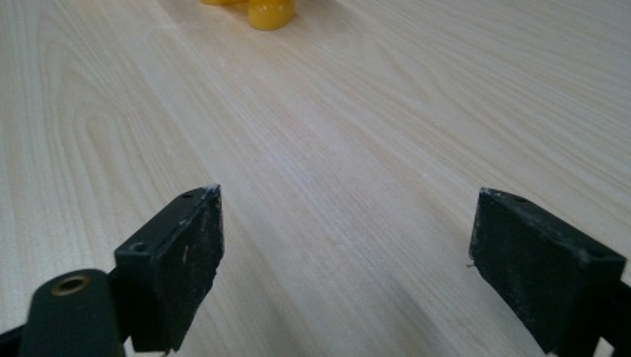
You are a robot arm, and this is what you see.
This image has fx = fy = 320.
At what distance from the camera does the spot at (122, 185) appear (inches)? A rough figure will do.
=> 6
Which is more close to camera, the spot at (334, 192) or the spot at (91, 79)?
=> spot at (334, 192)
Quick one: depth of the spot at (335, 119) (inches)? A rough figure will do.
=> 7
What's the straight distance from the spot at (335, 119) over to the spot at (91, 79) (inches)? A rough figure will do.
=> 6
